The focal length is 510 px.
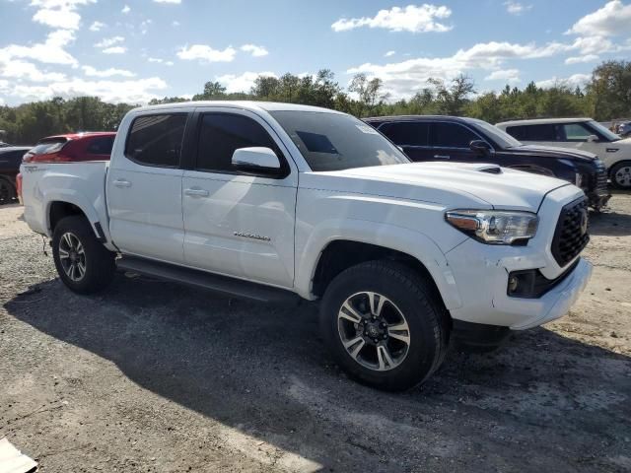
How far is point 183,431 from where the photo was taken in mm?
3004

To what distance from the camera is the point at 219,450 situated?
282 cm

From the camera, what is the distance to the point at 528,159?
8688mm

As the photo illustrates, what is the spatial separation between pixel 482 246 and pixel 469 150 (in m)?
6.53

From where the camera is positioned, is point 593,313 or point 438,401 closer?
point 438,401

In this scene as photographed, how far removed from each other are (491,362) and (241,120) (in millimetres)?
2700

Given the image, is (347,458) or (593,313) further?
(593,313)

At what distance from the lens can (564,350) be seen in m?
4.04

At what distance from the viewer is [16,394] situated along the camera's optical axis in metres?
3.44

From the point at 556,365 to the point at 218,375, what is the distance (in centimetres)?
249

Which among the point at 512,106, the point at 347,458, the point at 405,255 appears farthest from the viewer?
the point at 512,106

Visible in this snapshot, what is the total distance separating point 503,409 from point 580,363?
1.01 m

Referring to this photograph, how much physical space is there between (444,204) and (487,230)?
0.94 ft

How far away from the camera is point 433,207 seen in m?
3.03

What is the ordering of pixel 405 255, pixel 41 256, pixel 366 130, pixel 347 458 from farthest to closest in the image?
pixel 41 256 → pixel 366 130 → pixel 405 255 → pixel 347 458

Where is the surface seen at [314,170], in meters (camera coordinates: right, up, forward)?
(-0.01, 0.46, 3.62)

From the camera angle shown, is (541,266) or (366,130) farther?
(366,130)

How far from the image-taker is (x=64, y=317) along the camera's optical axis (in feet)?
15.9

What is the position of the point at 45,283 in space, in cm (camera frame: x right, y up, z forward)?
(-313, -54, 595)

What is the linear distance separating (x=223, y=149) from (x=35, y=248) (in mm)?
5092

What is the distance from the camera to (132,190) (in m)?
4.61

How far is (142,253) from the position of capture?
187 inches

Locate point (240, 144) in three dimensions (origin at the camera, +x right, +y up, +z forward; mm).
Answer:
(-596, 728, 4043)
